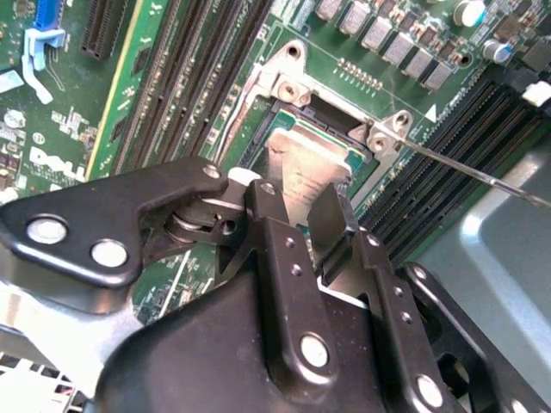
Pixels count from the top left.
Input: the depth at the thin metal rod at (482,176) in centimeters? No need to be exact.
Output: approx. 11 centimetres
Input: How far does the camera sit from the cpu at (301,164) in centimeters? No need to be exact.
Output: approx. 15 centimetres
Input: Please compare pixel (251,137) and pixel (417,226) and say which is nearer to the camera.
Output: pixel (251,137)
